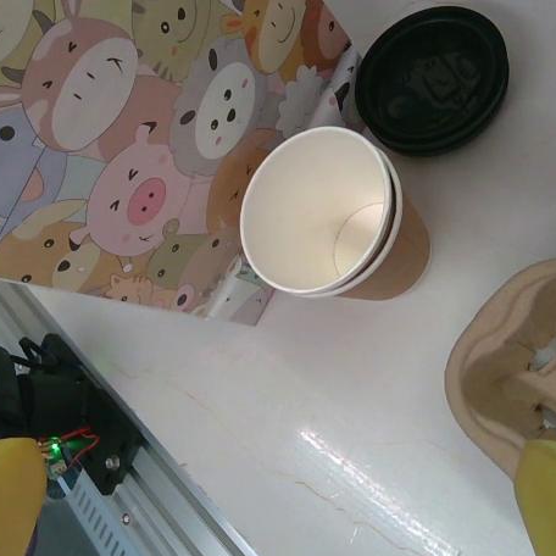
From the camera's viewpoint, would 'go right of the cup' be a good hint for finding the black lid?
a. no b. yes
b
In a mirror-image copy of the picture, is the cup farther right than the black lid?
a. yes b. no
a
